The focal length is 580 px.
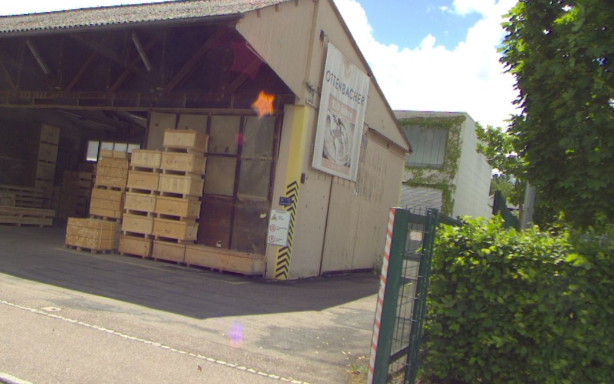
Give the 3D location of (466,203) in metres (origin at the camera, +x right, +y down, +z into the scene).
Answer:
(11.58, 0.88, 45.04)

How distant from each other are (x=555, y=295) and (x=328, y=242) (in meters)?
11.6

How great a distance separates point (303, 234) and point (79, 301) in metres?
8.20

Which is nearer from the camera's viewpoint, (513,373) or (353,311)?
(513,373)

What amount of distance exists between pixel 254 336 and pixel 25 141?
24378 millimetres

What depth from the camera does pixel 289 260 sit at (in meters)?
15.0

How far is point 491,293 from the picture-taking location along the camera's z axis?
5801 mm

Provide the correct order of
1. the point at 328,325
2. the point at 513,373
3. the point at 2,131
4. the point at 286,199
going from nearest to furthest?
the point at 513,373 < the point at 328,325 < the point at 286,199 < the point at 2,131

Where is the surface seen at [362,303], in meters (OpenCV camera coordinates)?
(1.18, 2.36, 12.99)

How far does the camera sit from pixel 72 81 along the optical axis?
61.9ft

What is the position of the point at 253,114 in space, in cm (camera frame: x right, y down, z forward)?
(-146, -196, 1551)

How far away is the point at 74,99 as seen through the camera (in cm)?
1824

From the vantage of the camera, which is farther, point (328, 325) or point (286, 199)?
point (286, 199)

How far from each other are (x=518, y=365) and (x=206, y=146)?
37.7 feet

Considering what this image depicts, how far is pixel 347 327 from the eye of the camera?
9382 mm

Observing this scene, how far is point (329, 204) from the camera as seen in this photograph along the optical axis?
1718 centimetres

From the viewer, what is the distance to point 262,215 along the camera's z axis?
15.3m

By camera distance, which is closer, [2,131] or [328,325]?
[328,325]

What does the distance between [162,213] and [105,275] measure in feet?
13.7

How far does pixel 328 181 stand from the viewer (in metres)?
16.9

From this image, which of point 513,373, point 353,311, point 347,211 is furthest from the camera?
point 347,211

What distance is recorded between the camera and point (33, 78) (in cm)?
1964

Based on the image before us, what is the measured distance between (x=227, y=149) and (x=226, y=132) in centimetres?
45
